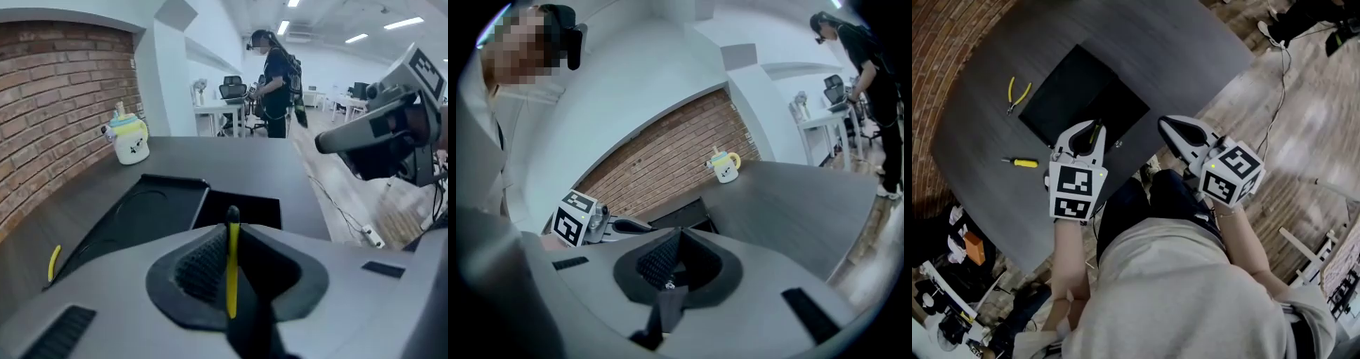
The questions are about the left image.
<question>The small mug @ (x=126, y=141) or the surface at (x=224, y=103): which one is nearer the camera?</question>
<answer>The small mug @ (x=126, y=141).</answer>
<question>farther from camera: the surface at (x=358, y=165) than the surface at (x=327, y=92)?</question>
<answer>No.</answer>
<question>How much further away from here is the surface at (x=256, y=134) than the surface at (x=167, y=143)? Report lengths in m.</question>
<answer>2.195 m.</answer>
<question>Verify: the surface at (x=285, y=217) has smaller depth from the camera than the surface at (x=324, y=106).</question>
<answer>Yes.</answer>
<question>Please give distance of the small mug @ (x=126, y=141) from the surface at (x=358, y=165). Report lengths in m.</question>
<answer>0.567 m.</answer>
